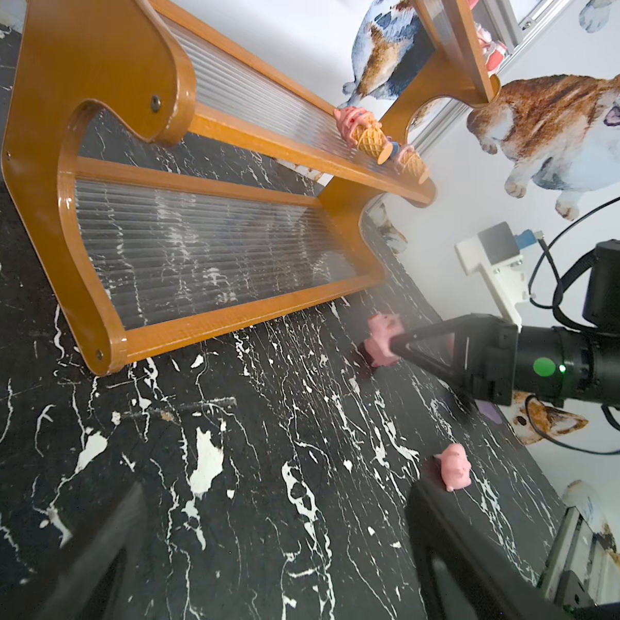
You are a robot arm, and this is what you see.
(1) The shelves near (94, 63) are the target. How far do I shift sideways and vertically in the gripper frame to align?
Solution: left 9.3 cm, up 11.0 cm
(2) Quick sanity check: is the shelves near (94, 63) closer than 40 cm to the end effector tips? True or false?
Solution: true
